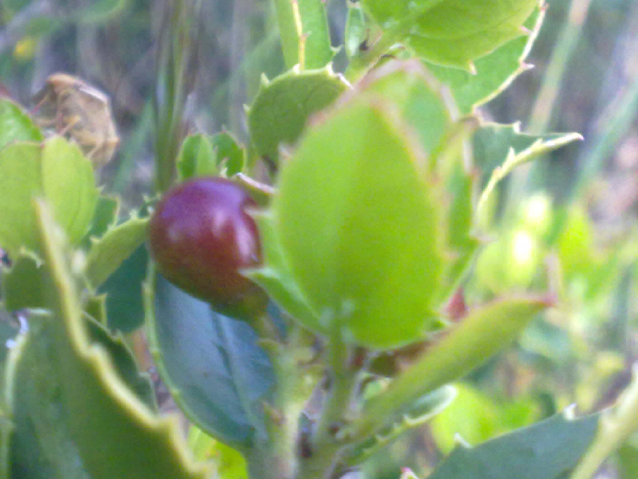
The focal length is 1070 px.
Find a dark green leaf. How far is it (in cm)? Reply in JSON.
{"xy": [208, 364], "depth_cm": 6.1}
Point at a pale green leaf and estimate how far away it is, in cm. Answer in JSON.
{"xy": [361, 229], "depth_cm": 4.5}
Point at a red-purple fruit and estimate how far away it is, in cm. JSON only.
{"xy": [209, 243], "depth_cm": 5.3}
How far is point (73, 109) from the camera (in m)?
0.073
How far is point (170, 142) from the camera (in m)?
0.078
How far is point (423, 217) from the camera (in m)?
0.044
